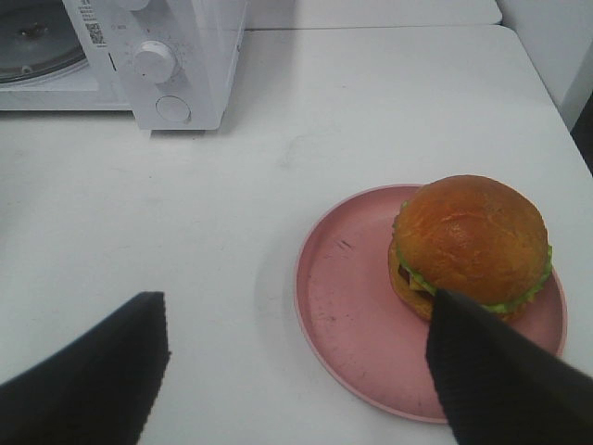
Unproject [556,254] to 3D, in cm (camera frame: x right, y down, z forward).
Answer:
(23.2, 4.5, 41.6)

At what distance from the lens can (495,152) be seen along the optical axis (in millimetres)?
505

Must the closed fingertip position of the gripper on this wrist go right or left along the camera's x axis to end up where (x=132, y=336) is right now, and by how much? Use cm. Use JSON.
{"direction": "left", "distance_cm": 3.4}

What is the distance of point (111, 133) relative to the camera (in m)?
0.552

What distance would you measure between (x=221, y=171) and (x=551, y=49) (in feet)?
1.387

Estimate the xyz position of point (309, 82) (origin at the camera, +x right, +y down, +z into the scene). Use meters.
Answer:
(0.018, -0.159, 0.603)

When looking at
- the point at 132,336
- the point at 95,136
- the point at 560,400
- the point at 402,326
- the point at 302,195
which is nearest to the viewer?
the point at 560,400

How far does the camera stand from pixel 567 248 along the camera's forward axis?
41.9 centimetres

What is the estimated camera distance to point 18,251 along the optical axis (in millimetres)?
444

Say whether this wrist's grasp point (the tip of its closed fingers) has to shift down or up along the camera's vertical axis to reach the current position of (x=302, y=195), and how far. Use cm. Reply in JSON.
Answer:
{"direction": "up", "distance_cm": 4.1}

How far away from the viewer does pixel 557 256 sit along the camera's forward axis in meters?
0.414

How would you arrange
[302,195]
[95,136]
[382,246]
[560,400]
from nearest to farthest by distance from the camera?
[560,400] < [382,246] < [302,195] < [95,136]

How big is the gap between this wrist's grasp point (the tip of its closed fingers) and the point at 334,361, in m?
0.249

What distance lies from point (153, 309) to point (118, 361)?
1.8 centimetres

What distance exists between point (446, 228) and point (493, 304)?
6.3 cm

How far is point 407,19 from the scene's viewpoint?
69.3 centimetres

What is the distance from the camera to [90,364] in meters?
0.082

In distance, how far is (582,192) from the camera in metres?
0.464

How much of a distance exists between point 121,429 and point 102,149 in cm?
49.1

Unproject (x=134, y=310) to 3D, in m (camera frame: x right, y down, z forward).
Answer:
(-0.036, 0.023, 0.103)

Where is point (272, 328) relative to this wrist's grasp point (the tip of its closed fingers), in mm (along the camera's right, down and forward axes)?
(-19, 71, 259)

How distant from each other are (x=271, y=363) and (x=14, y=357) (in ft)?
0.679

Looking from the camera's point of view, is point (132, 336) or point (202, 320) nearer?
point (132, 336)

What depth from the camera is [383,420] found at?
0.330 m

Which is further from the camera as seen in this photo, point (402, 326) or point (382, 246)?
point (382, 246)

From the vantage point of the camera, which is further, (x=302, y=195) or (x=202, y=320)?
(x=302, y=195)

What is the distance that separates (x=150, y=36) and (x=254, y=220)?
198 millimetres
